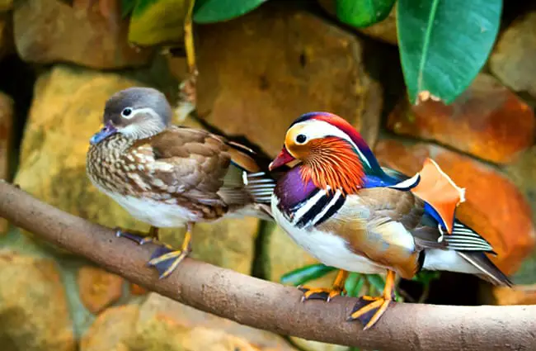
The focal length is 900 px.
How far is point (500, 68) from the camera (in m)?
1.749
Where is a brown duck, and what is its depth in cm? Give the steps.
Pixel: (172, 172)
Edge pixels: (98, 132), (270, 218)
Span in pixels = √((270 − 98)² + (218 − 132)²) = 192 px
Real span ≈ 31.1 cm
Distance = focal length × real span / span in pixels = 900 × 31.1 / 192 = 145.8 cm
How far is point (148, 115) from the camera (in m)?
1.489
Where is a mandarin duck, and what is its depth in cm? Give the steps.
Pixel: (369, 213)
Edge pixels: (277, 157), (510, 284)
Span in pixels = √((510 − 277)² + (284 − 157)²) = 265 px
Real span ≈ 36.4 cm
Distance = focal length × real span / span in pixels = 900 × 36.4 / 265 = 123.6 cm
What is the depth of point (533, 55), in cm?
173.0
